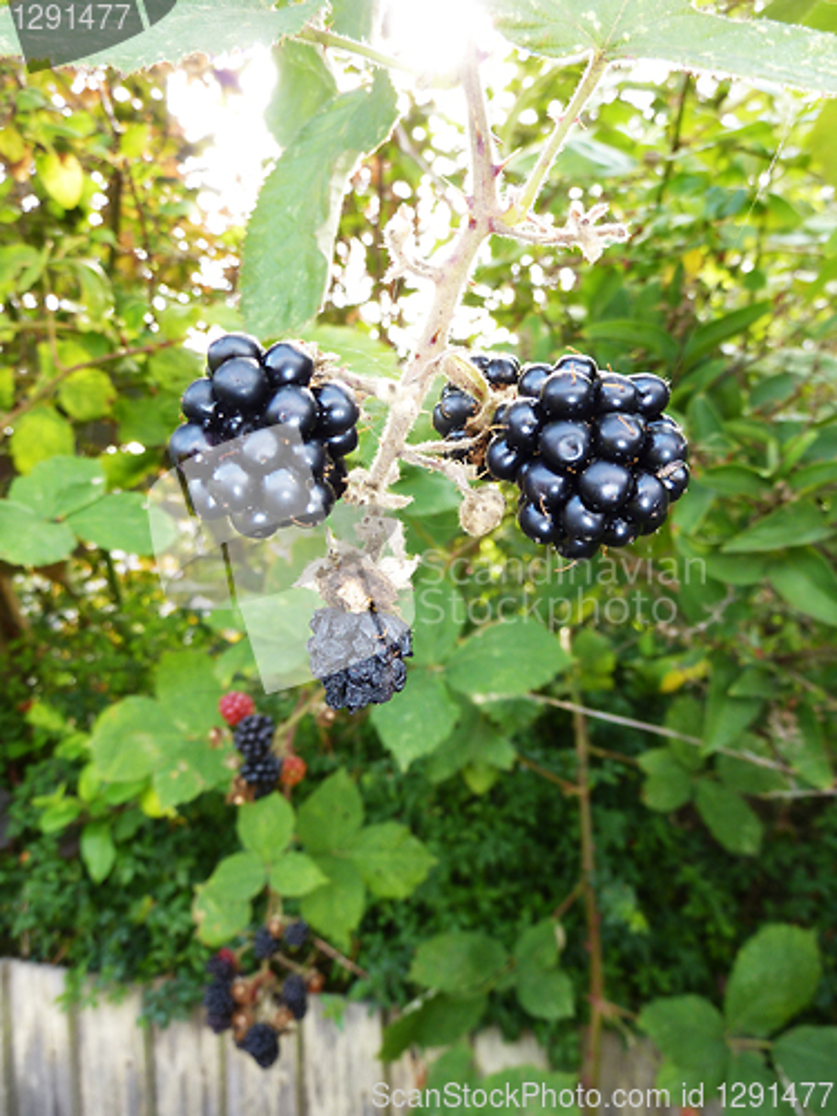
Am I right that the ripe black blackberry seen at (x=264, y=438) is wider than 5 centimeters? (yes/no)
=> No
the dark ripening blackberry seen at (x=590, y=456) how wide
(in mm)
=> Approximately 23 millimeters.
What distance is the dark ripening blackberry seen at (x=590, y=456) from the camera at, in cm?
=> 8.8 centimeters from the camera.
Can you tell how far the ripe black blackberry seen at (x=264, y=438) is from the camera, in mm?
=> It's roughly 76 millimeters from the lens.
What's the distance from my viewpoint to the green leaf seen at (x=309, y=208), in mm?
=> Depth: 87 millimeters.
